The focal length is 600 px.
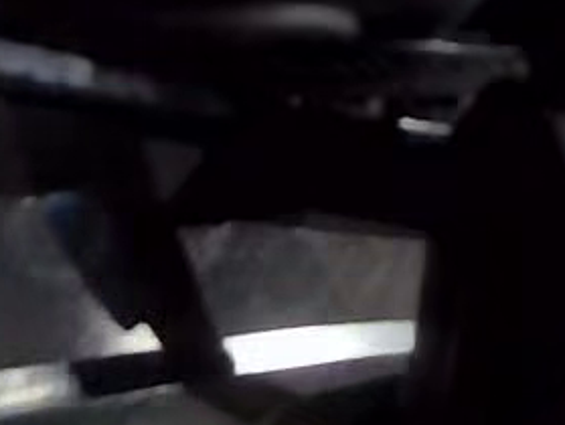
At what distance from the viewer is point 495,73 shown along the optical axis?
61mm

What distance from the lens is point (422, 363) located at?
70mm

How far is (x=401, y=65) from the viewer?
0.068 m

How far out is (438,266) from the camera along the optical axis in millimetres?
66

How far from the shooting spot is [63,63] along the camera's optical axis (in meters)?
0.072

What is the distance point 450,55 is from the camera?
0.065 metres

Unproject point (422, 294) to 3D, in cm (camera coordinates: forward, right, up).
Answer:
(7.2, 1.7, -1.0)

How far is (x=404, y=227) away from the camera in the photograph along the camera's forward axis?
3.09 inches

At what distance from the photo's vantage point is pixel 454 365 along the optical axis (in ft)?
0.201

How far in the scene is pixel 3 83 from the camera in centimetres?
7.3
